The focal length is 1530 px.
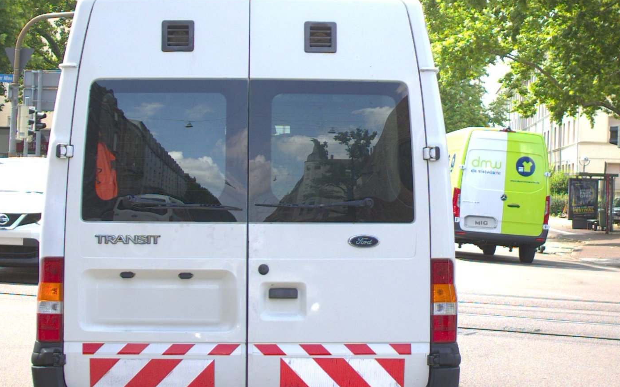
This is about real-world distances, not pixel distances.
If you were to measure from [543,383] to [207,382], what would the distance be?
473 cm

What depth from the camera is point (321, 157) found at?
30.7ft

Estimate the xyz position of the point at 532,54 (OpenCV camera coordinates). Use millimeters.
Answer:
(8673, -5384, 59446)

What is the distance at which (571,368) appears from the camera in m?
11.7

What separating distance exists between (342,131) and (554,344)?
4969 millimetres

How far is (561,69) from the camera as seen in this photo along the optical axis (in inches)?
2434

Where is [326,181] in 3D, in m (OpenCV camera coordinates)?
(0.10, -0.08, 9.22)

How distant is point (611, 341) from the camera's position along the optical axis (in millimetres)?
13823

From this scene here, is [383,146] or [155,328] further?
[383,146]

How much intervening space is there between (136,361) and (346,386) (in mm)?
929

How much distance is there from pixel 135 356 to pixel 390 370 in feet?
3.67

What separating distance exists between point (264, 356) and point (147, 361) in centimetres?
51

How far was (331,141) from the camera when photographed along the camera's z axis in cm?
937

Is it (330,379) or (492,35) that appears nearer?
(330,379)

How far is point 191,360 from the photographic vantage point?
673cm

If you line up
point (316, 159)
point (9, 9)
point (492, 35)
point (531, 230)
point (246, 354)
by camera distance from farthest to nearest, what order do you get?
1. point (492, 35)
2. point (9, 9)
3. point (531, 230)
4. point (316, 159)
5. point (246, 354)

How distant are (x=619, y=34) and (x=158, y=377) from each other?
5035cm

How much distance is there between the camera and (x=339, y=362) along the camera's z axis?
6.76 m

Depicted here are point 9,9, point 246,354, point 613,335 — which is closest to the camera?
point 246,354

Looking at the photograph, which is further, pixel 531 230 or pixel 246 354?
pixel 531 230

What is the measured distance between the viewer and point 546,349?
13065mm

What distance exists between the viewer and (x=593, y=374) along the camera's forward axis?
11494 mm

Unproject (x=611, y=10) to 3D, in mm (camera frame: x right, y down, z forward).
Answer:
(10355, -6259, 52203)
